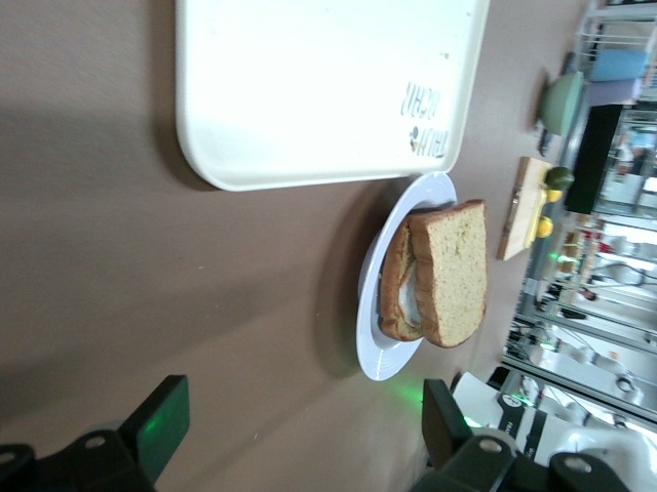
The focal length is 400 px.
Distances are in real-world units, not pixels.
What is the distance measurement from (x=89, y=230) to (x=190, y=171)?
0.055 metres

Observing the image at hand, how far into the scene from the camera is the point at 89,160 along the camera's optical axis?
0.530ft

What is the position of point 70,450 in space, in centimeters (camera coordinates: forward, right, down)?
(10.3, -6.8, 5.2)

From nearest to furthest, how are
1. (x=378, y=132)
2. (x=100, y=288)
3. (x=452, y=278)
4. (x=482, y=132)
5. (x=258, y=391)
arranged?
(x=100, y=288)
(x=258, y=391)
(x=378, y=132)
(x=452, y=278)
(x=482, y=132)

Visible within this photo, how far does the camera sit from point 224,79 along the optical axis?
0.660 feet

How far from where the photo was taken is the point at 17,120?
0.457 feet

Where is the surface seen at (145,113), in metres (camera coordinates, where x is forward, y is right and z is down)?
(0.175, -0.082, -0.061)

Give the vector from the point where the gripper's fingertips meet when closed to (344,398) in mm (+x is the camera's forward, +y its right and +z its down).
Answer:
(258, 24, 95)

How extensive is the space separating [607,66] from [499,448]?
1.256m

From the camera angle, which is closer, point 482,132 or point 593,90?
point 482,132

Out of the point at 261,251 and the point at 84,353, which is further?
the point at 261,251

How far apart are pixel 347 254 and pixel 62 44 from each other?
0.816 ft

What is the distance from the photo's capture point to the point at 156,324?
208 millimetres

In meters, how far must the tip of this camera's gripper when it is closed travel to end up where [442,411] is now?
0.061

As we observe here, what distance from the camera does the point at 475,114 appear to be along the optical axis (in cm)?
53.6

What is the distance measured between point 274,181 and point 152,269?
8.9cm

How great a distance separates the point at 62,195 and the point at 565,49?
43.89 inches

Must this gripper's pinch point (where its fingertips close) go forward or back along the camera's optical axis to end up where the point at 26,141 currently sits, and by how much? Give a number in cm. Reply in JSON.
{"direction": "back", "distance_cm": 2.2}

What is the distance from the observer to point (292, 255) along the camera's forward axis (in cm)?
28.6

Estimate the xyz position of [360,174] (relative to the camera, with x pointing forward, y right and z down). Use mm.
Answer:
(324, 24, -62)

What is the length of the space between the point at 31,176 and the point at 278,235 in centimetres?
14.5

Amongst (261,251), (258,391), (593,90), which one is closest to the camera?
(261,251)

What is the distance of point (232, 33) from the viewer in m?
0.199

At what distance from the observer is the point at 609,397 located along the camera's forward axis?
1324 mm

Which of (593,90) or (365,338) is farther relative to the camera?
(593,90)

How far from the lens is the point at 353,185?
13.01 inches

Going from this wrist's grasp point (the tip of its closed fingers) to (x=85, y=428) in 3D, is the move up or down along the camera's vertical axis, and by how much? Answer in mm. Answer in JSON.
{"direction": "down", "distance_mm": 24}
